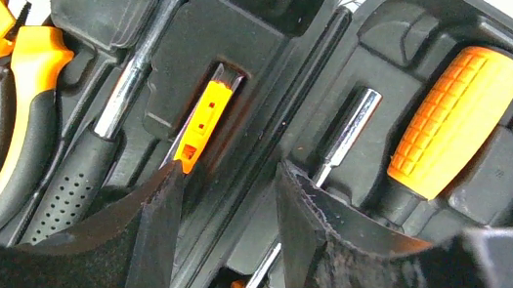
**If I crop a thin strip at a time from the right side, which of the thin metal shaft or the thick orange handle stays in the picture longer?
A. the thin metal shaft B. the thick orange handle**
A

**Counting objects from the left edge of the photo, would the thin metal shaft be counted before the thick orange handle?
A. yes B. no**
A

